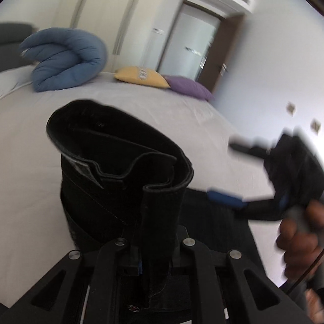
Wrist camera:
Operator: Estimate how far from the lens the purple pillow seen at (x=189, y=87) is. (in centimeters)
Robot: 113.5 centimeters.
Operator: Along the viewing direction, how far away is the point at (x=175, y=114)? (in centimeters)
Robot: It's 72.1 centimeters away.
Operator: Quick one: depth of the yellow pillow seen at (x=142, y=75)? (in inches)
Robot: 40.9 inches from the camera.
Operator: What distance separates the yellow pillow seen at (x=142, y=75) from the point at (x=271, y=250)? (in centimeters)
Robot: I'd say 125.8 centimeters.
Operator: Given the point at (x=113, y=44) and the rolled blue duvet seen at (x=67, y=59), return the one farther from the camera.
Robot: The point at (x=113, y=44).
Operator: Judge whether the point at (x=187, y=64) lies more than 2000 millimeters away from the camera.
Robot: yep
